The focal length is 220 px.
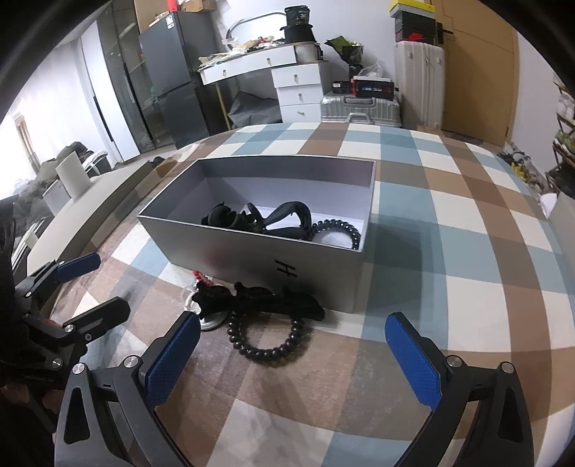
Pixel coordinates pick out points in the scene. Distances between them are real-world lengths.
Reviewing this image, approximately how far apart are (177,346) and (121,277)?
196 mm

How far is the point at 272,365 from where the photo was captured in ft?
0.42

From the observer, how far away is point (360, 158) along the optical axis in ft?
0.95

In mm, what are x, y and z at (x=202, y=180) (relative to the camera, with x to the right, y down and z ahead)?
(-102, -76, 223)

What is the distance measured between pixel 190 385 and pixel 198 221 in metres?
0.17

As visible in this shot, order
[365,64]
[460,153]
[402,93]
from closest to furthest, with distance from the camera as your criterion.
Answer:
[460,153], [402,93], [365,64]

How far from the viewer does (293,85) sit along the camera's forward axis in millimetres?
1227

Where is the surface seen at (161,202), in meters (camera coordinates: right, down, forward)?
(-0.125, -0.044, 0.179)

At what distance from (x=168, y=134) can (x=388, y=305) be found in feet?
8.58

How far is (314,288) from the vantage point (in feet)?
0.44

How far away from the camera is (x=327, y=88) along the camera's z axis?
1.28 m

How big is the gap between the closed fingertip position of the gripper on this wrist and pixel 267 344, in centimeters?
3.4

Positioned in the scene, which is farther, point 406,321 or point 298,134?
point 298,134

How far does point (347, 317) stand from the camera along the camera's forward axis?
0.470 ft

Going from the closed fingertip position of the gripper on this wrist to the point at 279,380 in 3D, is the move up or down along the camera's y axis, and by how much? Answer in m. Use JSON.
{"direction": "down", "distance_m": 0.045}

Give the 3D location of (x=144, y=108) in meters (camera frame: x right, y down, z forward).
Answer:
(-1.638, -1.546, 1.637)

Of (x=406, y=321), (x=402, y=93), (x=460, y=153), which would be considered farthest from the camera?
(x=402, y=93)

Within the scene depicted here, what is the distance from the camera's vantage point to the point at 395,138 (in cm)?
33.6

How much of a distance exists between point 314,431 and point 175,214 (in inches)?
8.58

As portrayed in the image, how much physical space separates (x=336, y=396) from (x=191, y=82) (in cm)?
207.9

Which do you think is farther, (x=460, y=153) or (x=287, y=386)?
(x=460, y=153)

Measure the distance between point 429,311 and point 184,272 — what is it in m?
0.21

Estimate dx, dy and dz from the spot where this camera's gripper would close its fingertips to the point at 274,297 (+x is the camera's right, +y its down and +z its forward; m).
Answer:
(-0.014, -0.005, 0.012)

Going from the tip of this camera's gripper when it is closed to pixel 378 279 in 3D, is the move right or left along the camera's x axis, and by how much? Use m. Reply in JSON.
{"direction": "right", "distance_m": 0.063}

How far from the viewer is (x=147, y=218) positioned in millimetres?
152

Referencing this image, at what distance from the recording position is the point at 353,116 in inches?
42.77

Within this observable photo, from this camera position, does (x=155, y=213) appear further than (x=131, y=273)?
No
